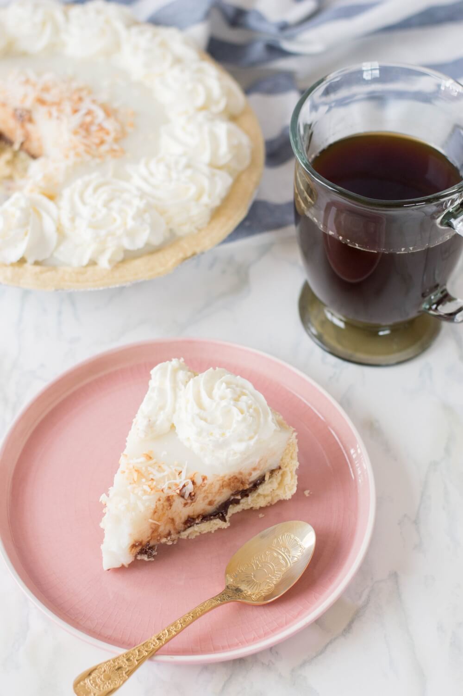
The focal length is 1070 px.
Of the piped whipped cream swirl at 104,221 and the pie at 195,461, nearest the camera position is the pie.
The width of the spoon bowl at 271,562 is 29mm.
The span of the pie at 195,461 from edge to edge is 69mm.
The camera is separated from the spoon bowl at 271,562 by 498mm.
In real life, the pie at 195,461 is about 106mm long.
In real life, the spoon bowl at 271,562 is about 48mm long.
